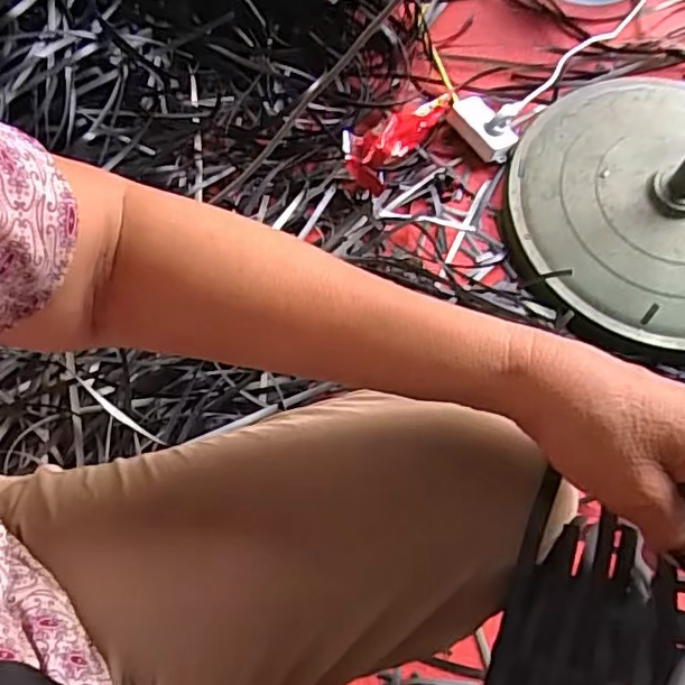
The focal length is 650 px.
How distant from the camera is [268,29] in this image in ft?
3.299

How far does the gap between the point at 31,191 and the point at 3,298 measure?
47 millimetres

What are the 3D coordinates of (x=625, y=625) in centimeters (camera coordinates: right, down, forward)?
(14.0, 14.1, 32.4)

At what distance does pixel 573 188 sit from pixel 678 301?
208 mm

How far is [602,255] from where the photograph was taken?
2.956 ft

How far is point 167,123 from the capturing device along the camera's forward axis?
3.112ft

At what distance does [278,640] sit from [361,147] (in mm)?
739

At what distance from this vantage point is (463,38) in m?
1.080

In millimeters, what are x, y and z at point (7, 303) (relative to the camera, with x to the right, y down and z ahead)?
(-143, -17, 275)

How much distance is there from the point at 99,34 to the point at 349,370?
0.834 m

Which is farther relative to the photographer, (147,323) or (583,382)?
(147,323)

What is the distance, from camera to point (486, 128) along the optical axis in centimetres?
98.2

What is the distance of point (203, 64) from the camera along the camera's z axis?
0.983m

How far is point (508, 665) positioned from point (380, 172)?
2.380ft

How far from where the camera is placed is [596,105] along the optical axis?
1.014 metres

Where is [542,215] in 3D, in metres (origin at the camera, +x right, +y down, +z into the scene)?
(0.277, -0.175, 0.927)

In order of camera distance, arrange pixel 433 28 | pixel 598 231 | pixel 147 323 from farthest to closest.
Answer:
pixel 433 28 → pixel 598 231 → pixel 147 323

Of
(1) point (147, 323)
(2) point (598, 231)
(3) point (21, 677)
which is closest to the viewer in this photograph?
(3) point (21, 677)

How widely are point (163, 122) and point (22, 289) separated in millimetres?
747

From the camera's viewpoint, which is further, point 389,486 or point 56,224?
point 389,486

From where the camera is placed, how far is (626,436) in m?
0.275

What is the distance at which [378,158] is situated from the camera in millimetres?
919

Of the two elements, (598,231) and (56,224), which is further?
(598,231)
